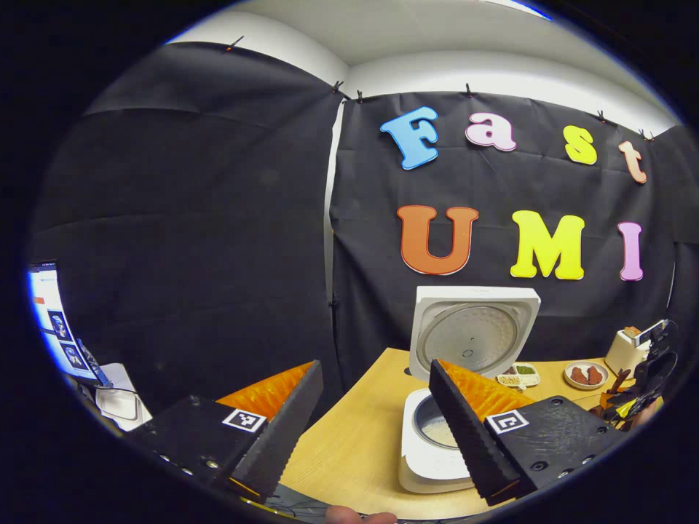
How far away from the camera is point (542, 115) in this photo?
54.9 centimetres

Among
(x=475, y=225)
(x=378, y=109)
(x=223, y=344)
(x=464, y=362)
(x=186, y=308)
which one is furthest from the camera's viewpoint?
(x=378, y=109)

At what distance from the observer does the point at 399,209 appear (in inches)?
35.30

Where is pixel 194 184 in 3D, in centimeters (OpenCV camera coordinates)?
(-48.5, -26.2, 55.5)

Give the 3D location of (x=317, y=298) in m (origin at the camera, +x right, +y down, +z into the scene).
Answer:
(-0.137, 0.168, 0.949)

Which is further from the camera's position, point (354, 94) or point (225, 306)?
point (354, 94)

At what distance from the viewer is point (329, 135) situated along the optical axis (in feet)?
2.921

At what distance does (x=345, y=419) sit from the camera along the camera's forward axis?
0.427 metres

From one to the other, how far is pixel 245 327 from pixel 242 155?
25.96 inches

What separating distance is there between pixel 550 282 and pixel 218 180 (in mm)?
1241

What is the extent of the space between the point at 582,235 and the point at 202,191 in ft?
4.481

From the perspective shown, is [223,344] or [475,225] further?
[475,225]

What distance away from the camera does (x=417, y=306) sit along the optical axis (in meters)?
0.339

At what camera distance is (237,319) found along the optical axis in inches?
27.68

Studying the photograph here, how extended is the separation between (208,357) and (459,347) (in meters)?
0.751

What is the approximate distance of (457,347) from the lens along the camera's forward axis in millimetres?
361

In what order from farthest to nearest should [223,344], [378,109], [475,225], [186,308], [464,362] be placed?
[378,109] > [475,225] > [223,344] > [186,308] > [464,362]

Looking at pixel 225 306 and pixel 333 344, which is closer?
pixel 225 306

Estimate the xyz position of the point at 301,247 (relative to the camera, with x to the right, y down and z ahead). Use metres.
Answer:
(-0.187, -0.064, 0.878)

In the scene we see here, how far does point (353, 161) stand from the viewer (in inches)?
37.38

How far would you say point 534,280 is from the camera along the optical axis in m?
0.667

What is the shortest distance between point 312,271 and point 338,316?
0.895 ft
